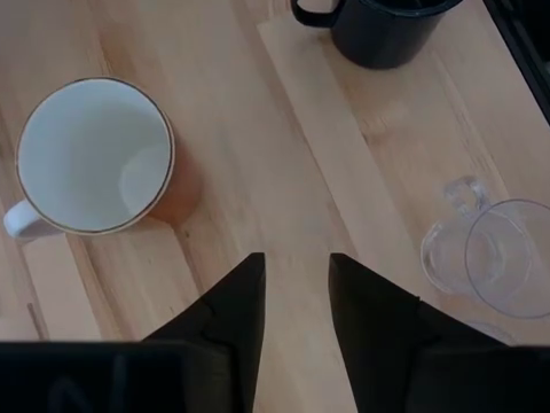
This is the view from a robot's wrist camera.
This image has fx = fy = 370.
1. Along the viewing direction, how far away is point column 122, row 75?
About 0.340 meters.
2. Quick check: how far is point column 370, row 224 from point column 319, row 273?
About 0.061 meters.
3. Is point column 319, row 273 less than 0.5 meters out from the lens? (Y/N)
Y.
4. Work out how far point column 23, row 225 is from point column 438, row 138.
About 0.321 meters.
